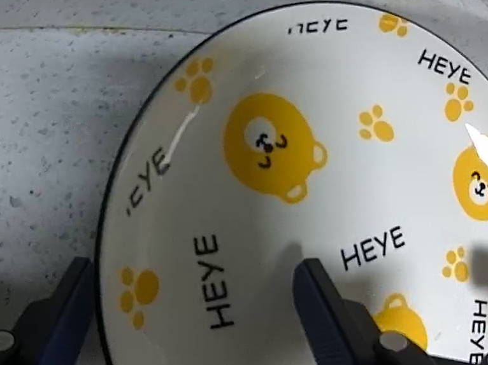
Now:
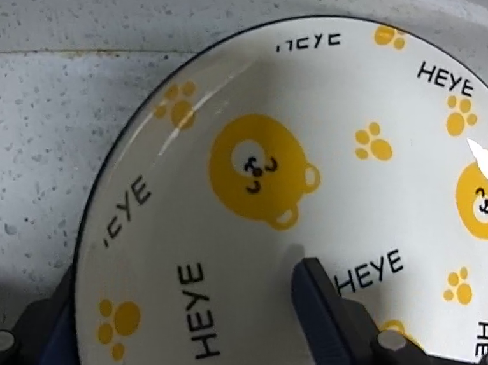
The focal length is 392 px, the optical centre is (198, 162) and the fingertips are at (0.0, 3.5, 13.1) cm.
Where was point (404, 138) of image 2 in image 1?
[405, 121]
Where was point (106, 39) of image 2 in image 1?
[113, 17]
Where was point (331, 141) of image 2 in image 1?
[337, 121]
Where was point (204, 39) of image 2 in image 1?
[209, 19]
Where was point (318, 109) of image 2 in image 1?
[325, 90]
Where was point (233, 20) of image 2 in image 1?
[238, 1]
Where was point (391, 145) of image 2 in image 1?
[392, 127]
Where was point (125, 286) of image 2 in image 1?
[145, 255]
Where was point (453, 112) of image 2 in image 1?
[451, 99]
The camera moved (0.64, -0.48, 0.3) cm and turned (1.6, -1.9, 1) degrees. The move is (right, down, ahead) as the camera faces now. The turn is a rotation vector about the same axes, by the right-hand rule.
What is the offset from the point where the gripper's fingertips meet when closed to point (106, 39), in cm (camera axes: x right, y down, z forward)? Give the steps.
Same point in image 1: (113, 17)
Lens distortion: large, but it mostly cancels out here
Without the rotation = (113, 17) rotated by (-1.6, 1.9, -1) degrees = (125, 32)
Parallax in x = 125 - 106 = 19 px
Pixels from centre = 125 - 198 = -73 px
Depth = (focal length * move right - pixels from centre * move ahead) / parallax = (392 * 0.64 - (-73) * 0.3) / 19 = (250.88 - (-21.9)) / 19 = 272.78 / 19 = 14.4 cm
Right of the camera ≈ -3.6 cm
Down from the camera ≈ -4.8 cm
Offset = (right, down, depth) - fingertips = (-3.6, -4.8, 14.4) - (0.0, 3.5, 13.1) = (-3.6, -8.3, 1.3) cm
Is that point where the fingertips would close? no
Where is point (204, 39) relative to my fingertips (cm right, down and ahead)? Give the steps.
Same point in image 1: (209, 19)
Lens distortion: too large to triangulate
Depth ≈ 14.9 cm
Right of the camera = (x - centre x) * depth / focal length = (204 - 198) * 14.9 / 392 = 0.2 cm
Down from the camera = (y - centre y) * depth / focal length = (39 - 162) * 14.9 / 392 = -4.7 cm
Offset = (right, down, depth) - fingertips = (0.2, -4.7, 14.9) - (0.0, 3.5, 13.1) = (0.2, -8.2, 1.8) cm
Is that point where the fingertips would close? no
